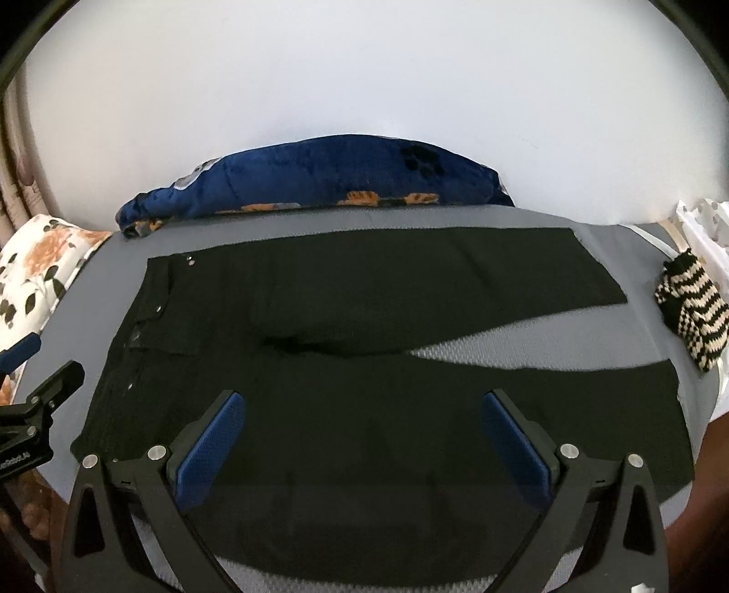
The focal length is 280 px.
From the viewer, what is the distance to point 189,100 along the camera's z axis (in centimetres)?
37.8

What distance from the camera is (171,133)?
1.411ft

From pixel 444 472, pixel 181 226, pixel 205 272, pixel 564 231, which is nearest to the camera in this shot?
pixel 444 472

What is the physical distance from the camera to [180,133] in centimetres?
43.3

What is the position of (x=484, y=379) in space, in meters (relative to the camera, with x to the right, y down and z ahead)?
(0.118, 0.068, 0.247)

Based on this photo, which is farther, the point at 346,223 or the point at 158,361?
the point at 346,223

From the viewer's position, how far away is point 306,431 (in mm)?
221

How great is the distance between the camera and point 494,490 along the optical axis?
0.576 feet

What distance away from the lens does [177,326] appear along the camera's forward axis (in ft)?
0.958

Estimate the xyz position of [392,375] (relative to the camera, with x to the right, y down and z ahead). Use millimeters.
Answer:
(28, 62, 257)

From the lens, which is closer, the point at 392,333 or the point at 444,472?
the point at 444,472

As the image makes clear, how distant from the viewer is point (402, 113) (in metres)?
0.418

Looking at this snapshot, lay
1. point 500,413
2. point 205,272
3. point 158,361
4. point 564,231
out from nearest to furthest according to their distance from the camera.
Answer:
point 500,413
point 158,361
point 205,272
point 564,231

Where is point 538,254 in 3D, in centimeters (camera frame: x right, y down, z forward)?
(28.0, -8.6, 37.5)

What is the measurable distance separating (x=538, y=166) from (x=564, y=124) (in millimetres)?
119

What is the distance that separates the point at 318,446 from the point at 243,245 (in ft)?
1.056

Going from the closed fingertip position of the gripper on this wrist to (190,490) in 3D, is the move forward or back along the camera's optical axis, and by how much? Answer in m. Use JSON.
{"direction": "back", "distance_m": 0.072}

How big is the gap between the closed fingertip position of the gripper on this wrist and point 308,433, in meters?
0.124

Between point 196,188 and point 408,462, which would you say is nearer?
point 408,462

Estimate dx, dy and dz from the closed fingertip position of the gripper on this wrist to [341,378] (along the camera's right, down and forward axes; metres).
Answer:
(-0.020, 0.028, 0.126)

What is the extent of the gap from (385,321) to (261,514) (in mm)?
225

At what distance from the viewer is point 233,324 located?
29.7 cm

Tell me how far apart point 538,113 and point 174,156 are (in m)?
0.791

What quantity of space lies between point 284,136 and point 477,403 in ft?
1.799

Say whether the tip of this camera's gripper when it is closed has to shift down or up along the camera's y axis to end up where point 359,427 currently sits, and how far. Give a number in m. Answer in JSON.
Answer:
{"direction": "down", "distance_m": 0.064}

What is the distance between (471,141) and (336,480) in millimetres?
569

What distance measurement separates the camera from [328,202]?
457 millimetres
